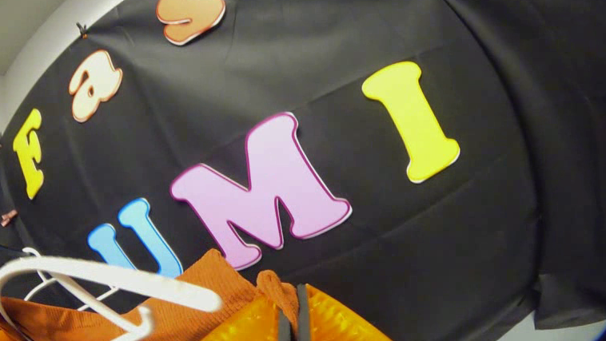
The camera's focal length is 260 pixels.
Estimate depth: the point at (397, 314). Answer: 56.5 centimetres
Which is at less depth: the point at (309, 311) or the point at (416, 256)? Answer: The point at (309, 311)
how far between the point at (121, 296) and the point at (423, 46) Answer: 124.3 centimetres
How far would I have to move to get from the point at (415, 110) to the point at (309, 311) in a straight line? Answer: 54.4 centimetres
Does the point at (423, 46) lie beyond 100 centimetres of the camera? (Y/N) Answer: N
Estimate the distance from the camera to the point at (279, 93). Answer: 53.9 centimetres
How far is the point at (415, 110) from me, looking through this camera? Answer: 52.8 centimetres
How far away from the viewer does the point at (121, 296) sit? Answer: 59.9 centimetres
